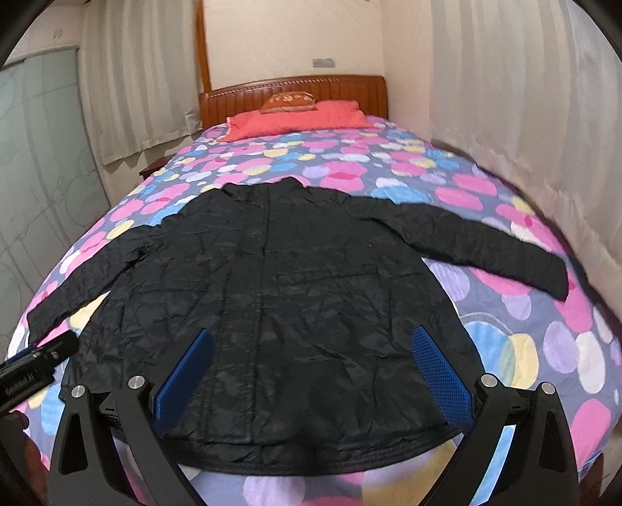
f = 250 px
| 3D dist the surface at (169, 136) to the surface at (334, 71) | 146.1 cm |
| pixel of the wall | (407, 59) |
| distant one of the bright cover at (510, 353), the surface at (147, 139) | The surface at (147, 139) |
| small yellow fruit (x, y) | No small yellow fruit visible |
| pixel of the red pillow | (298, 119) |
